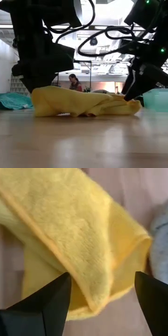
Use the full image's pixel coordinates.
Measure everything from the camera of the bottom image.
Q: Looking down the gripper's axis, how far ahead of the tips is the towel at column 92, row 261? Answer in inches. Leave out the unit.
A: 0.7
